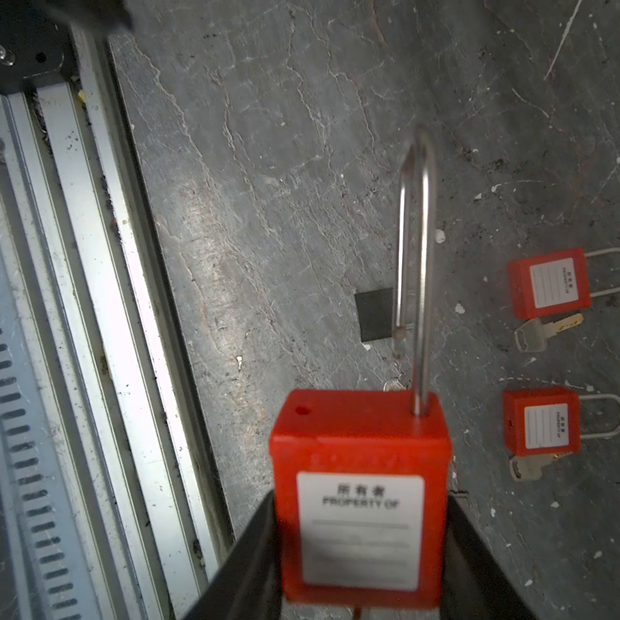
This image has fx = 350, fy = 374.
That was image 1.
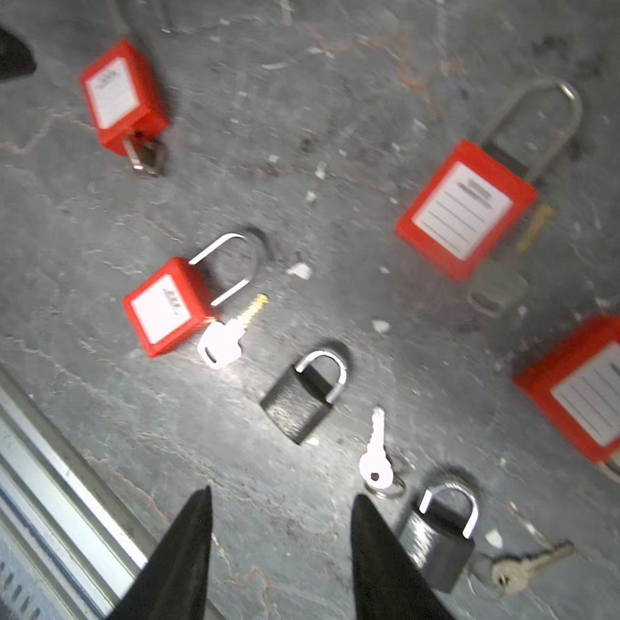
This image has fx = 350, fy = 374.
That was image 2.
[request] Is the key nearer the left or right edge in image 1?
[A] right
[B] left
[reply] A
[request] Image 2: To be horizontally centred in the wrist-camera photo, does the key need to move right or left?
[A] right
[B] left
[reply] B
